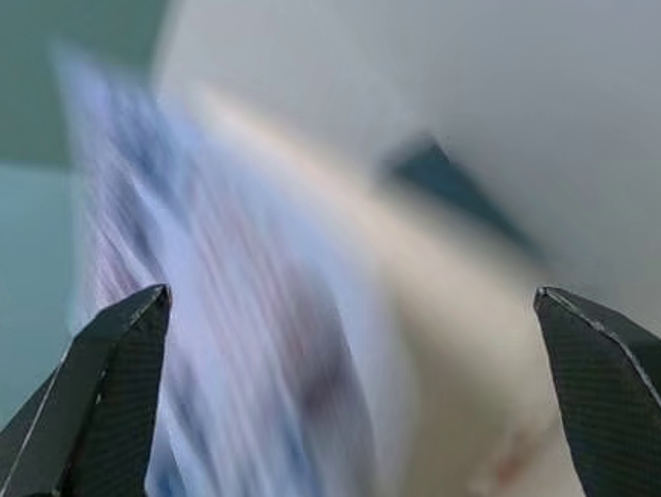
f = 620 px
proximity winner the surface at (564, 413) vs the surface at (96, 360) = The surface at (96, 360).
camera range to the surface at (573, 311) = 10.1 cm.
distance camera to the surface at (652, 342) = 8.9 cm.
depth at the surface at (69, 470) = 6.6 cm.
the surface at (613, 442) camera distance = 8.7 cm.
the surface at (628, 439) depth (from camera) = 8.3 cm.
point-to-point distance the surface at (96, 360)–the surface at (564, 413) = 7.5 cm.
